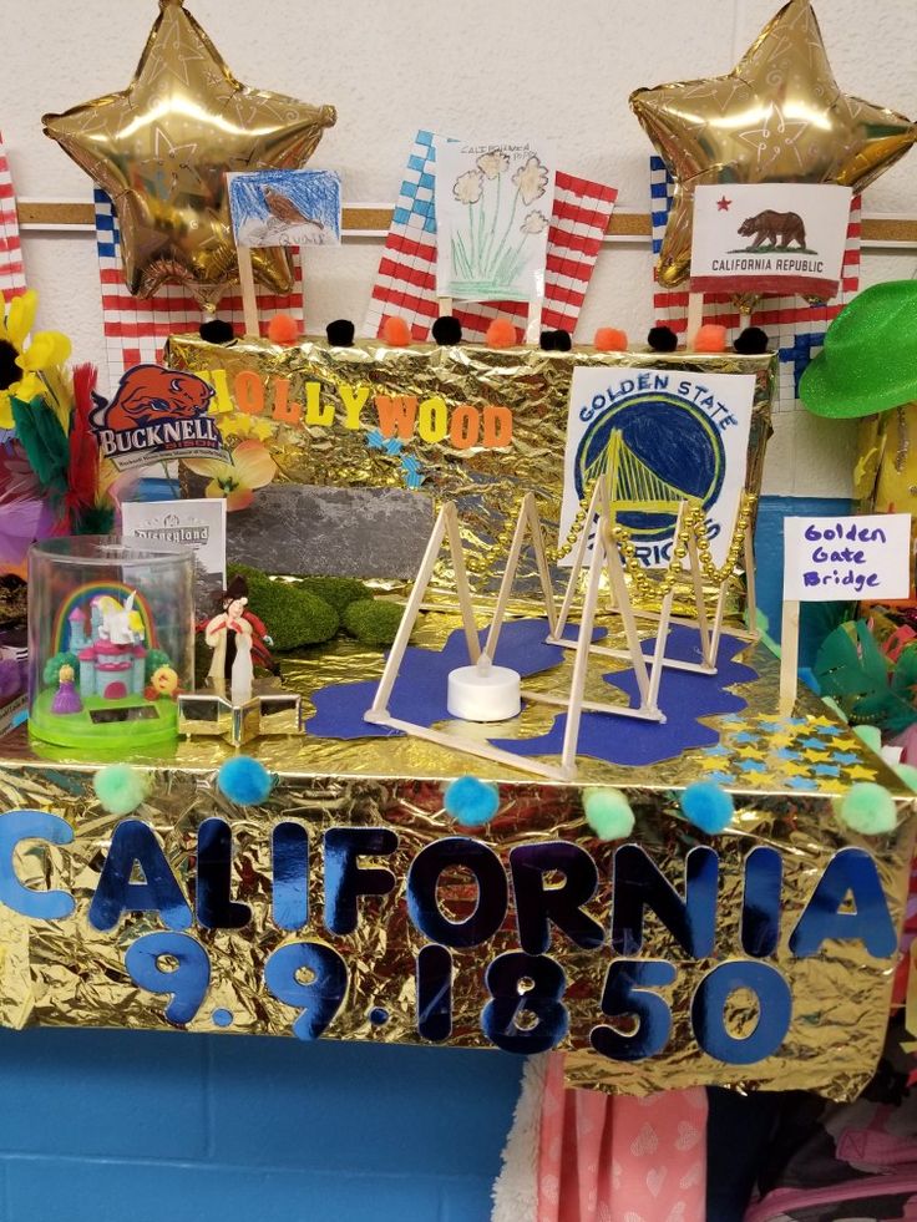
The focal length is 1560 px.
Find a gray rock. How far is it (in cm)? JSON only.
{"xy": [332, 531], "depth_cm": 102.1}
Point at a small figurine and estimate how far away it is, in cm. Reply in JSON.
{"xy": [237, 642], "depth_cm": 82.0}
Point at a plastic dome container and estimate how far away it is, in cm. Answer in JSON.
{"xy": [109, 640], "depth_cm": 80.1}
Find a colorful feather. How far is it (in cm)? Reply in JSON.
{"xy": [82, 449], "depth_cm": 87.9}
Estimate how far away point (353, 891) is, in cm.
77.0
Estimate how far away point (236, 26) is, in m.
1.06
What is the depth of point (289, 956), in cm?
77.6
